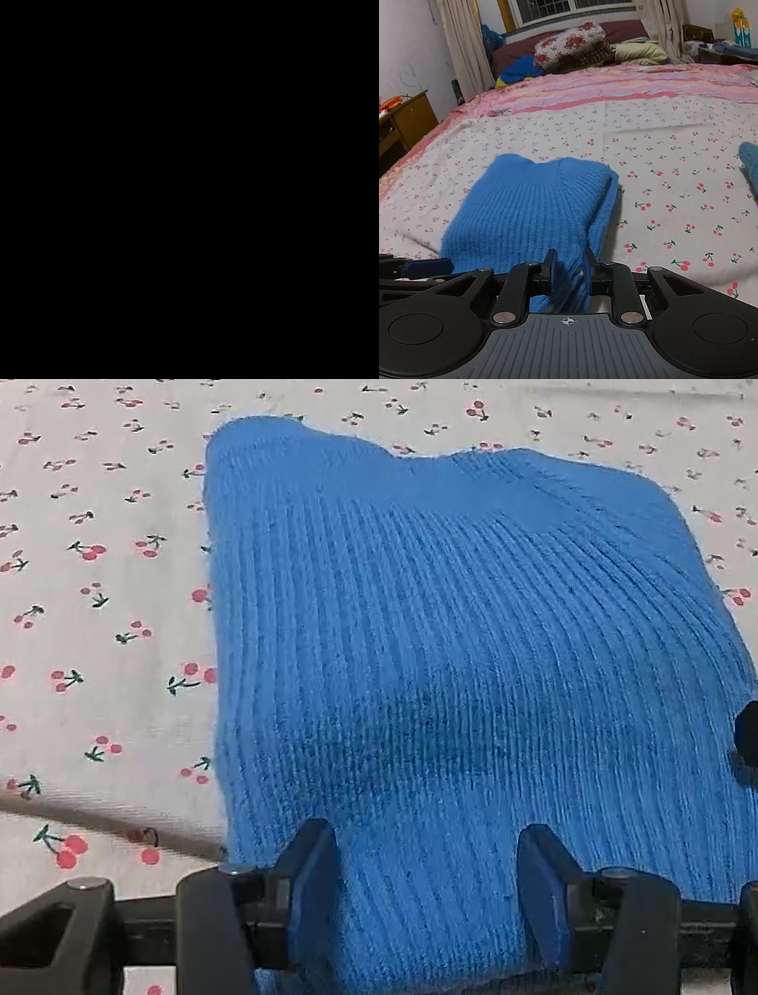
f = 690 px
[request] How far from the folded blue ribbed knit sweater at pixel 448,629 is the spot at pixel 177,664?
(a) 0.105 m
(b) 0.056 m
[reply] a
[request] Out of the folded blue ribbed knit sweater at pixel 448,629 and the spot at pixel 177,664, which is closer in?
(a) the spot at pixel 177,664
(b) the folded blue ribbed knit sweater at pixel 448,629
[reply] b
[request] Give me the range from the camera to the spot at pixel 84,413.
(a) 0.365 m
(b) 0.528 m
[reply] a
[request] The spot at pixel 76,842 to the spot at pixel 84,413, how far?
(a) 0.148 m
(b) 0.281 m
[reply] b
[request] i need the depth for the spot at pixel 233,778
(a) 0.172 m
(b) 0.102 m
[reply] a
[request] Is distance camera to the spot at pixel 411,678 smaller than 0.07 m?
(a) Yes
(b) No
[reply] b
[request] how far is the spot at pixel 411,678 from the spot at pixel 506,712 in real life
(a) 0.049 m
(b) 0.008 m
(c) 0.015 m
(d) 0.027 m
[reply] d
